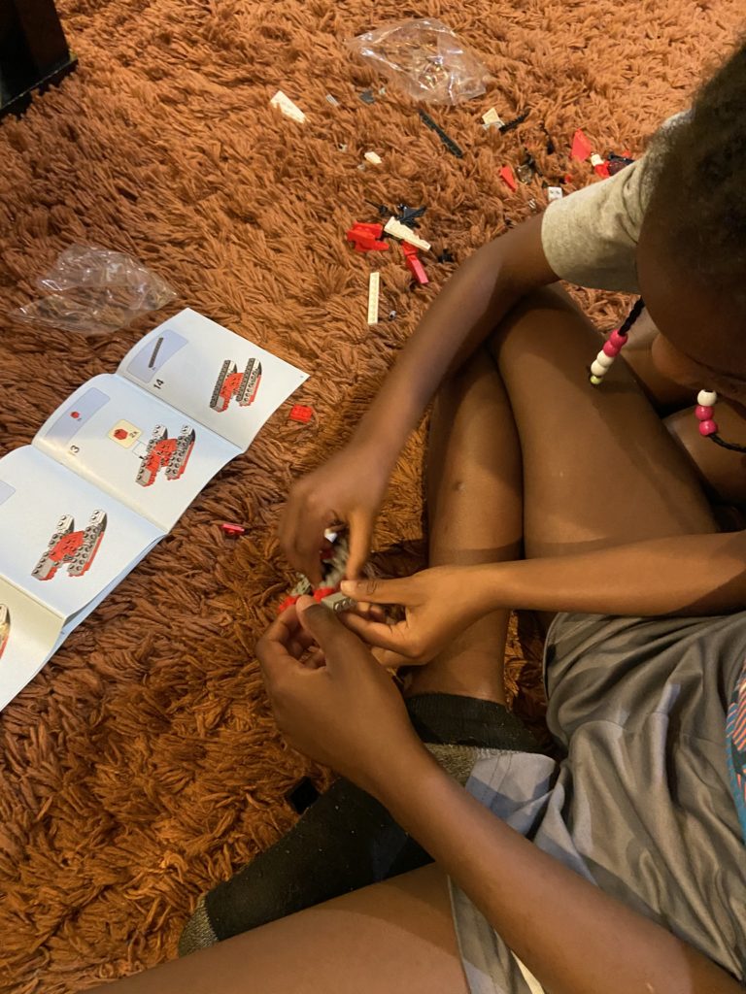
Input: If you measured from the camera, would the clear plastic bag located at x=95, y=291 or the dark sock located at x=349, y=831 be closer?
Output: The dark sock
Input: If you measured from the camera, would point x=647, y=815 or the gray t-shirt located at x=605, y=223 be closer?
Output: Point x=647, y=815
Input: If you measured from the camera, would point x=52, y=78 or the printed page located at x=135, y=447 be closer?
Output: The printed page located at x=135, y=447
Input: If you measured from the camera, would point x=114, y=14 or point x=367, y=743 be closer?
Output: Point x=367, y=743
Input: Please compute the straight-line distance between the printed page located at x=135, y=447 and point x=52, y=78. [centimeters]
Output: 38.3 cm
